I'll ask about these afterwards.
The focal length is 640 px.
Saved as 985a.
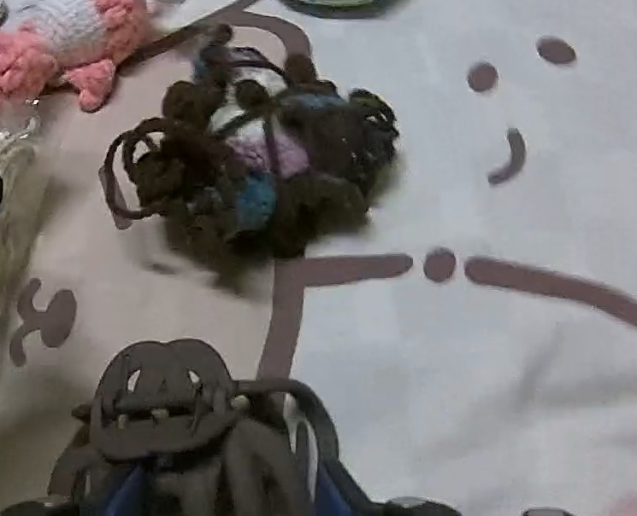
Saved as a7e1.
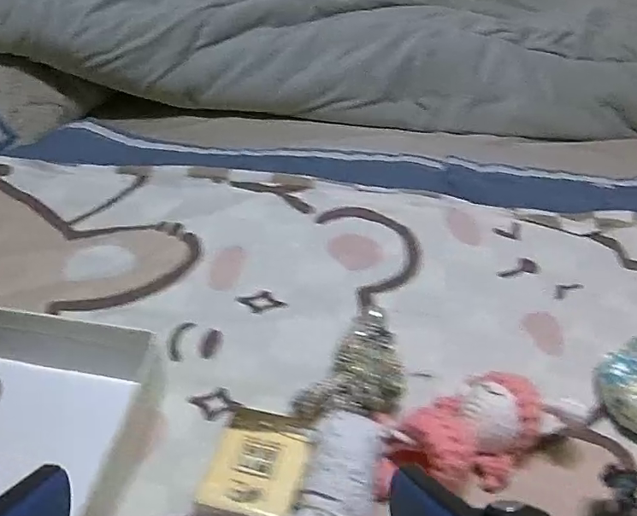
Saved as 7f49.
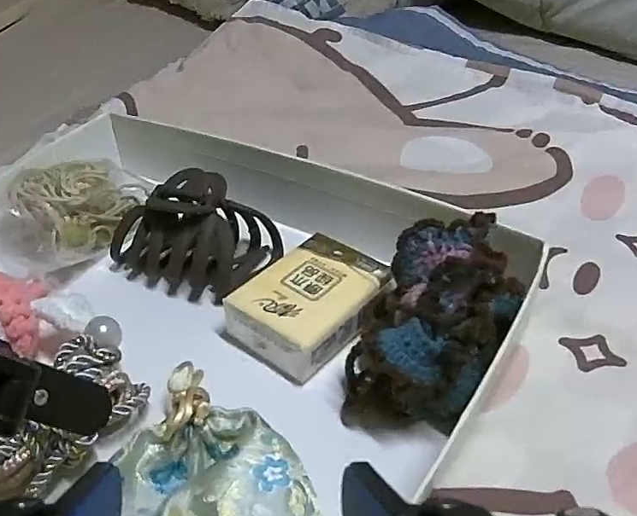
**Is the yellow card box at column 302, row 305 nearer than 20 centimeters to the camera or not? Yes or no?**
No

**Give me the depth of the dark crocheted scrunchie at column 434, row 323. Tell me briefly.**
26.0 centimeters from the camera.

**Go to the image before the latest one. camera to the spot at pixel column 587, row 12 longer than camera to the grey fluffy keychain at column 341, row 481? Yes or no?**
Yes

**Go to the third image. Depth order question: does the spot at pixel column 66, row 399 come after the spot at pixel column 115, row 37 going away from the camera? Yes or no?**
No

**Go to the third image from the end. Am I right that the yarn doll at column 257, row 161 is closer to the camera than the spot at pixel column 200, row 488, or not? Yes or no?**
No

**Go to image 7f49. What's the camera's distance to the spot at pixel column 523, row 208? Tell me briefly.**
Around 39.5 centimeters.

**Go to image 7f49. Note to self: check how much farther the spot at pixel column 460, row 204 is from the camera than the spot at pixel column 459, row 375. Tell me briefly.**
by 15.6 centimeters

